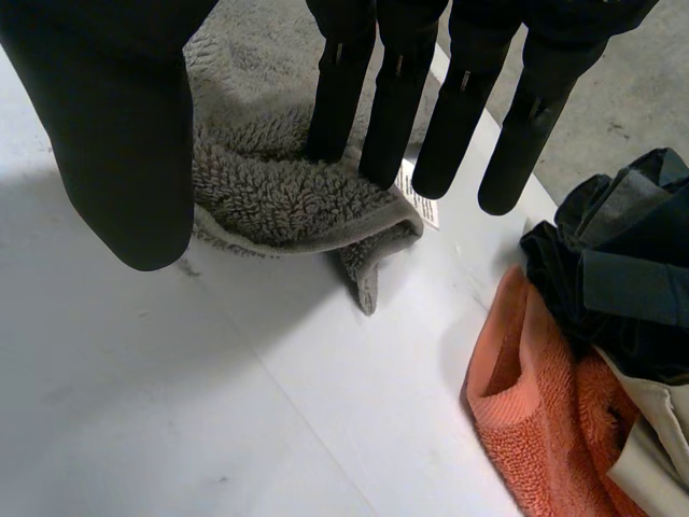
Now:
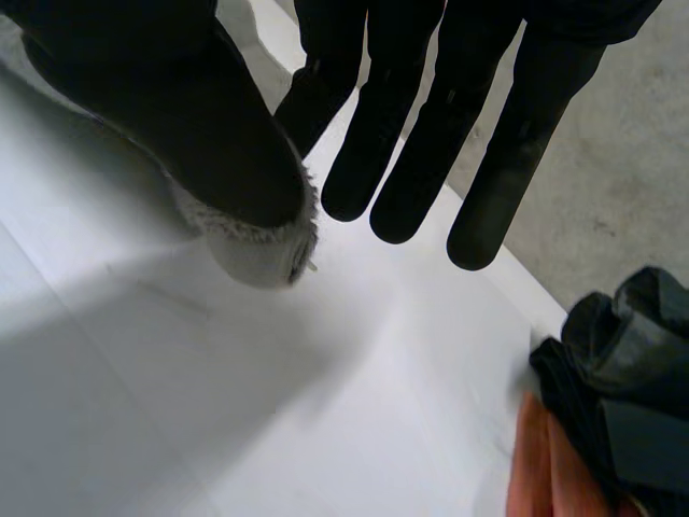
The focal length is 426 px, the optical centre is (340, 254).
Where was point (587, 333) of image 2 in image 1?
[581, 212]
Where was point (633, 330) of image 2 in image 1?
[627, 183]
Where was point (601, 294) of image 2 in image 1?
[601, 176]
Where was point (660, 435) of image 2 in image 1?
[631, 273]
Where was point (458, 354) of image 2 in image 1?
[448, 217]
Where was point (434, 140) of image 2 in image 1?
moved
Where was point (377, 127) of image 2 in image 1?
moved
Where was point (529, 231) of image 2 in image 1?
hidden
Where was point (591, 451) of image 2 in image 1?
[565, 311]
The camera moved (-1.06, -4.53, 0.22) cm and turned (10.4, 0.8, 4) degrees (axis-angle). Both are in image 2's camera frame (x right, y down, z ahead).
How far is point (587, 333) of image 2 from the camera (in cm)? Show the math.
In image 1: (581, 212)
Lens distortion: small
With the camera's turn undone = (581, 212) rotated by (-10.4, -0.8, -4) degrees = (571, 273)
Shift in y = 273 - 333 = -60 px
Pixels from centre = 273 - 254 = 19 px
Depth = (focal length × move down - pixels from centre × move ahead) / shift = (426 × (-4.53) - 19 × 0.22) / (-60) = (-1929.78 - 4.18) / (-60) = -1933.96 / (-60) = 32.2 cm
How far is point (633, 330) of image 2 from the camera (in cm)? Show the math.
In image 1: (627, 183)
Lens distortion: small
With the camera's turn undone = (627, 183) rotated by (-10.4, -0.8, -4) degrees = (611, 242)
Shift in y = 242 - 330 = -88 px
Pixels from centre = 242 - 254 = -12 px
Depth = (focal length × move down - pixels from centre × move ahead) / shift = (426 × (-4.53) - (-12) × 0.22) / (-88) = (-1929.78 - (-2.64)) / (-88) = -1927.14 / (-88) = 21.9 cm
